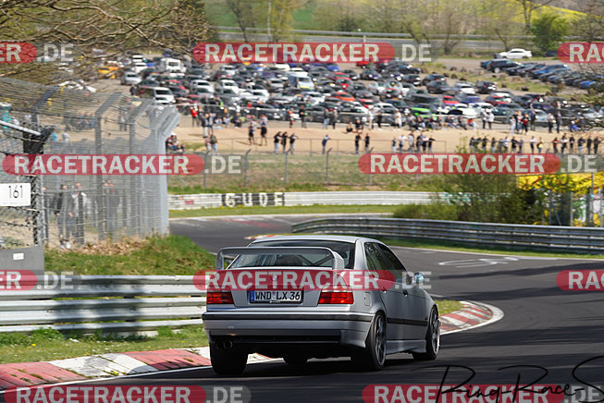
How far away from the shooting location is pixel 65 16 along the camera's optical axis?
20.0 meters

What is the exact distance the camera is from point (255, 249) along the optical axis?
30.9 feet

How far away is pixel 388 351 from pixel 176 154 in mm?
42013

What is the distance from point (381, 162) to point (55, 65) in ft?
127

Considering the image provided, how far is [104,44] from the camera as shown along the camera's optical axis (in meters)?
20.0

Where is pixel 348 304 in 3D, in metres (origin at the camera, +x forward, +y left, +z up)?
(8.99, -0.44, -0.98)

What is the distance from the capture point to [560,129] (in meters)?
72.1

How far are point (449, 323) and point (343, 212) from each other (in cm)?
3604

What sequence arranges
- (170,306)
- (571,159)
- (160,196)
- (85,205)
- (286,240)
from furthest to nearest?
(571,159) → (160,196) → (85,205) → (170,306) → (286,240)

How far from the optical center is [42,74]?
20.8 metres

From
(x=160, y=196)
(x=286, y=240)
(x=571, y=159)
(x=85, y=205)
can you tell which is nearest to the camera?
(x=286, y=240)

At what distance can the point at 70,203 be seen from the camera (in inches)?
651

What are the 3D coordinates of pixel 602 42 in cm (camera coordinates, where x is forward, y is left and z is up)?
(2681, -854, 453)

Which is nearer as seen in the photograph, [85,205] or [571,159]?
[85,205]

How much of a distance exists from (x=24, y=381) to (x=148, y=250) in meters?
9.81

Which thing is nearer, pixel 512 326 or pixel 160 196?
pixel 512 326

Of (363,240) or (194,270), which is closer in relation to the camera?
(363,240)

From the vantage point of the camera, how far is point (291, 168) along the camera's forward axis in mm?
55328

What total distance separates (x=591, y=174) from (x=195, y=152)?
1149 inches

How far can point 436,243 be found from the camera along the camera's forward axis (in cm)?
3292

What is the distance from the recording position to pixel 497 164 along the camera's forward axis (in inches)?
1301

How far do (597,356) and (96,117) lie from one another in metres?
10.3

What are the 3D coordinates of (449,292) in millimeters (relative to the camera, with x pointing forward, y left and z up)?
(20161, -3143, -1935)
